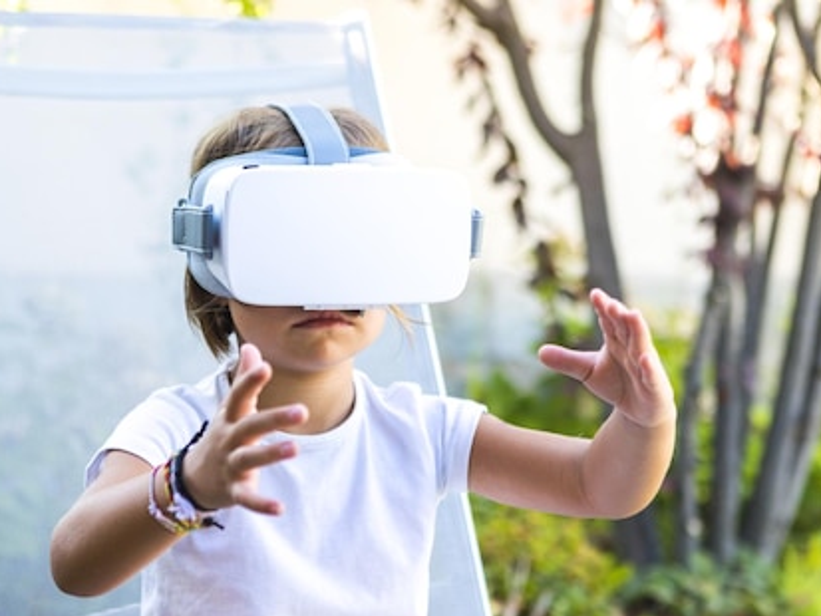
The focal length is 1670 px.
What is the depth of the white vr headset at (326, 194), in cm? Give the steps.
Opposite edges: (172, 210), (480, 233)
Physical size ~ 35.8 cm
Size in pixels = sqrt((480 - 172)**2 + (233 - 210)**2) = 309 px
Depth = focal length * physical size / size in pixels = 1670 * 35.8 / 309 = 193.5 cm
